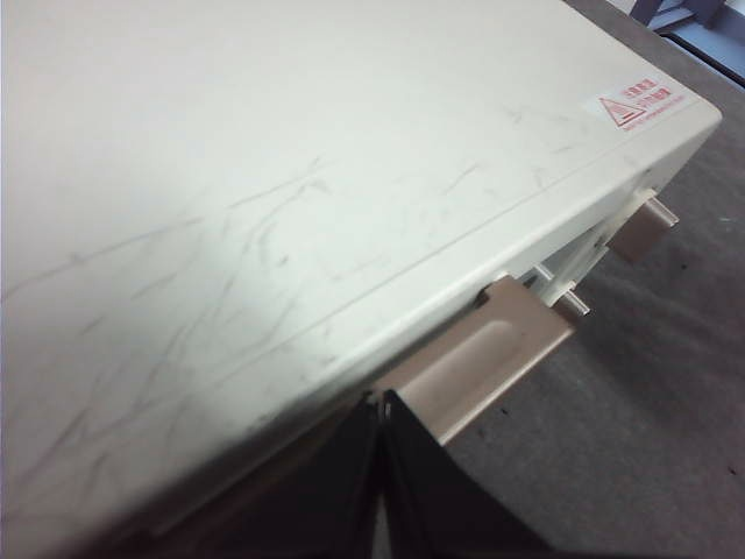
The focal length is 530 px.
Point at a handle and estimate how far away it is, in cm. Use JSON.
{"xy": [489, 355], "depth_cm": 14.6}
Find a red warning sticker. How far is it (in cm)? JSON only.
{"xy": [637, 105], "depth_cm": 21.5}
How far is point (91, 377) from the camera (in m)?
0.107
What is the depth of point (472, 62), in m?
0.207
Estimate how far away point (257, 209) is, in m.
0.142
